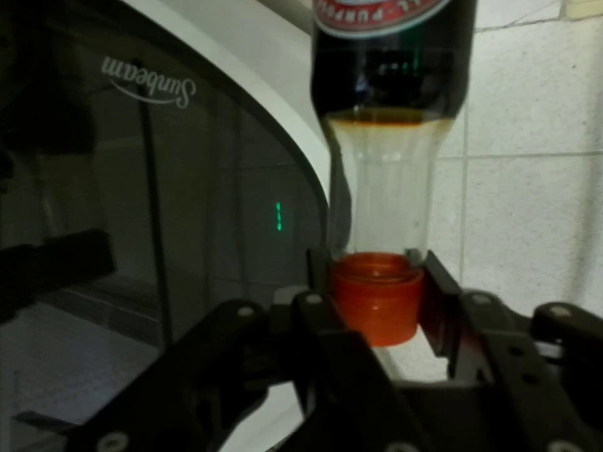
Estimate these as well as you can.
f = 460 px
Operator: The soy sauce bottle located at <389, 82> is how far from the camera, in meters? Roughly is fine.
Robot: 0.12m from the camera.
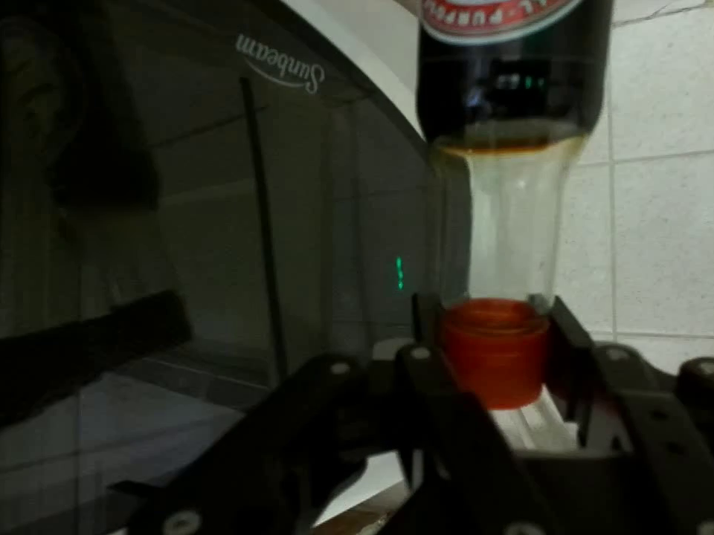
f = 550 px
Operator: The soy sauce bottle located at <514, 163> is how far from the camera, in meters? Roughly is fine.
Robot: 0.13m from the camera.
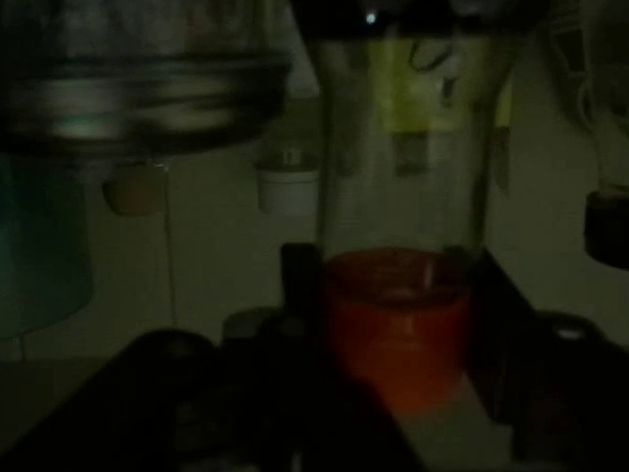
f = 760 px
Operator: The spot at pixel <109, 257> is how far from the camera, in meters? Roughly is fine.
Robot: 0.39m from the camera.
